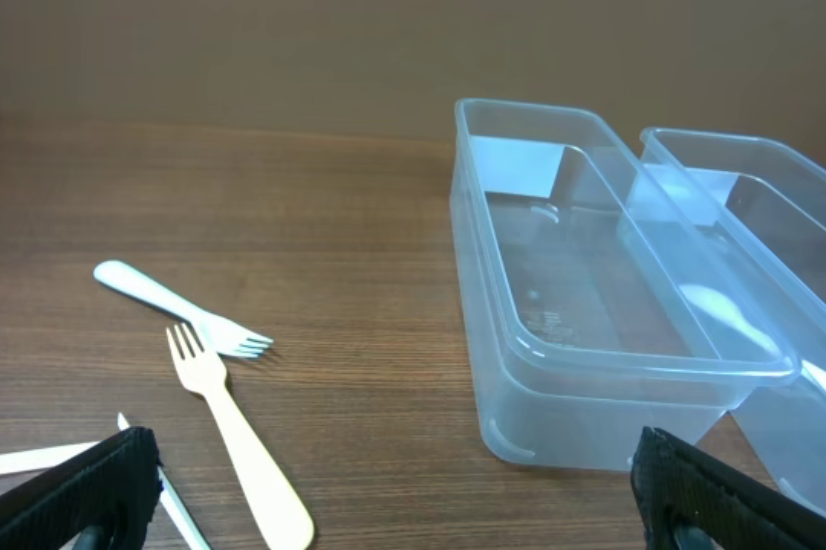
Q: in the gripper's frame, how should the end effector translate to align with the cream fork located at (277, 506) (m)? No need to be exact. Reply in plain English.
Just 0.06 metres to the left and 0.13 metres down.
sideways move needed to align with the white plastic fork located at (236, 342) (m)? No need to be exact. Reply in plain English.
0.10 metres to the left, approximately.
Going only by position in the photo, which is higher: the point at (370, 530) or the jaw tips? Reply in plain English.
In the photo, the jaw tips appear higher than the point at (370, 530).
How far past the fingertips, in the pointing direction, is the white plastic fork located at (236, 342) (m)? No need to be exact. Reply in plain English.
0.20 metres more.
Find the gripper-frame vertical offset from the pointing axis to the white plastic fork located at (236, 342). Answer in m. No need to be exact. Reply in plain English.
For the arm to point straight at the white plastic fork located at (236, 342), its up/down shift in the end effector's frame is 0.11 metres down.
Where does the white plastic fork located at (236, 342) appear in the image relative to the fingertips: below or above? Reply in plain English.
In the image, the white plastic fork located at (236, 342) is above the fingertips.
